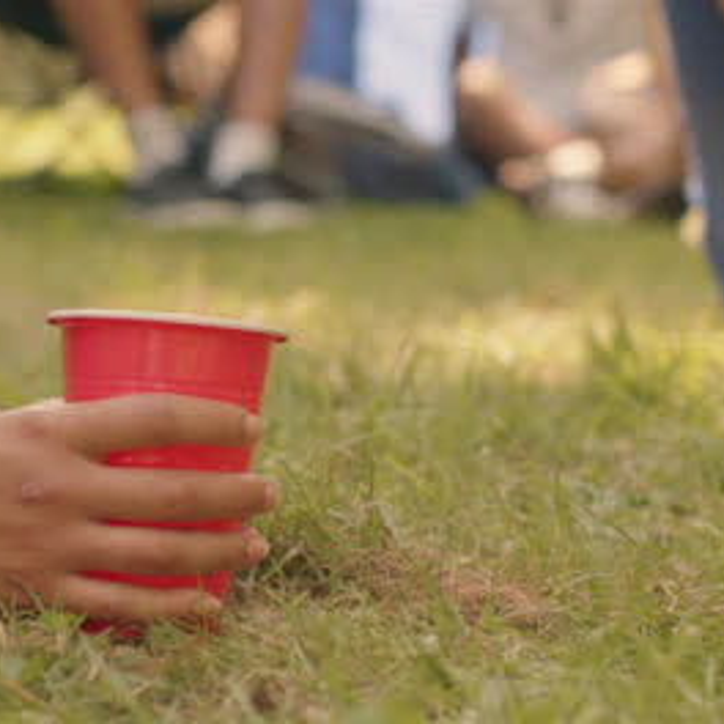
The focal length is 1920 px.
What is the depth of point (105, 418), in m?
0.72
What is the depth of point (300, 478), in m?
0.83
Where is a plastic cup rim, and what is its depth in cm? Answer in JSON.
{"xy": [165, 319], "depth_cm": 72.8}
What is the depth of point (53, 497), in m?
0.73
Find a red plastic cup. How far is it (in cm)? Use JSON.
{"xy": [176, 374], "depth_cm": 73.6}
